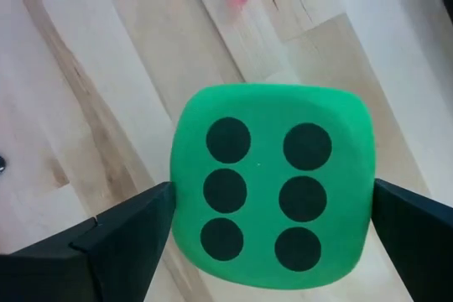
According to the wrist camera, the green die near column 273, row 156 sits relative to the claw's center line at 2.0 cm up.
